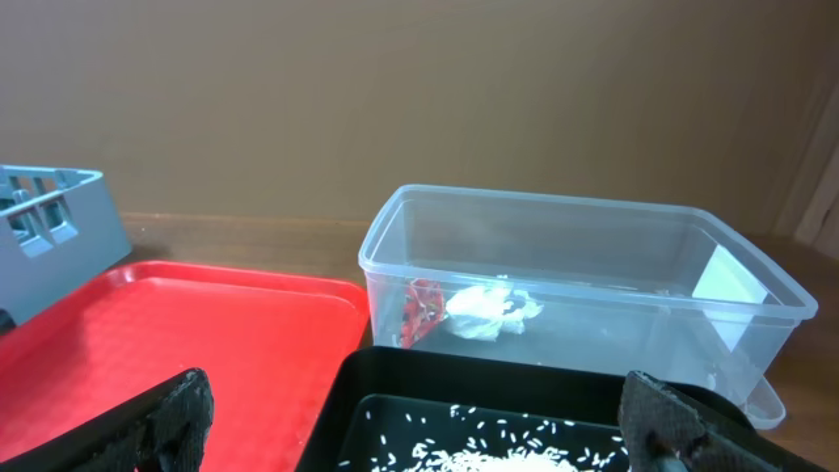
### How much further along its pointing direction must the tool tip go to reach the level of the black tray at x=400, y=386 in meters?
0.18

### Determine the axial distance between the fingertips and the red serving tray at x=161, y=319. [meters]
0.26

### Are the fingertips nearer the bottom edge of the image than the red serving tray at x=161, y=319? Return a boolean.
true

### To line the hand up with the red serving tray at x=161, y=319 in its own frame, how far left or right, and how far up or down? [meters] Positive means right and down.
-0.25, 0.17

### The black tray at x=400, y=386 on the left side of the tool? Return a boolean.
true

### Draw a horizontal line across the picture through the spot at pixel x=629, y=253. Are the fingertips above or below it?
below

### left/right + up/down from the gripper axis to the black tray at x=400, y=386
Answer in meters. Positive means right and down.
-0.01, 0.17

